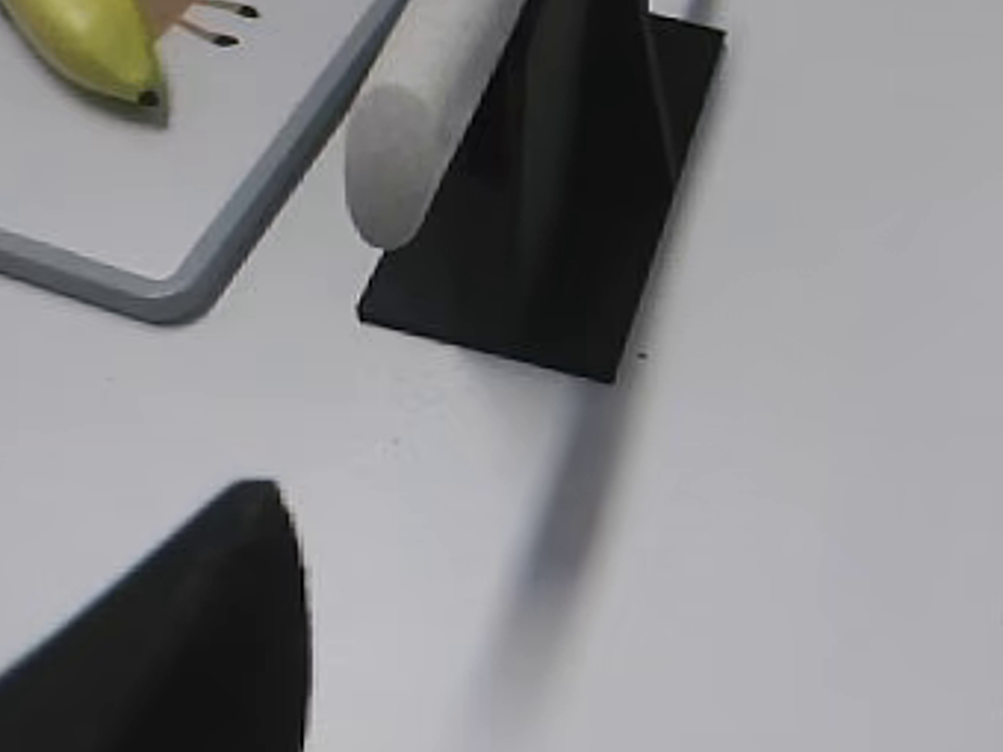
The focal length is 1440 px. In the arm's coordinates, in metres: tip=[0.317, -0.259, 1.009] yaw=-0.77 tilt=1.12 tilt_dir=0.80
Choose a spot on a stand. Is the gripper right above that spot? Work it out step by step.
Stand: at (550, 193)
Going straight down, the gripper lands: below the picture
Gap right in the picture ≈ -0.028 m
Gap up in the picture ≈ 0.222 m
Picture right, in the arm's axes = (cos(yaw), sin(yaw)) = (cos(-0.77), sin(-0.77)) = (0.718, -0.696)
Picture up, in the arm's axes = (-sin(yaw), cos(yaw)) = (0.696, 0.718)
Move = gap right × picture right + gap up × picture up = -0.028 × (0.718, -0.696) + 0.222 × (0.696, 0.718) = (0.134, 0.179) m
New position = tip + move = (0.317, -0.259) + (0.134, 0.179) = (0.451, -0.080) m
Distance to move = √(0.134² + 0.179²) = 0.224 m
Lined up (within 0.02 m)? 0.224 ≥ 0.02, so no
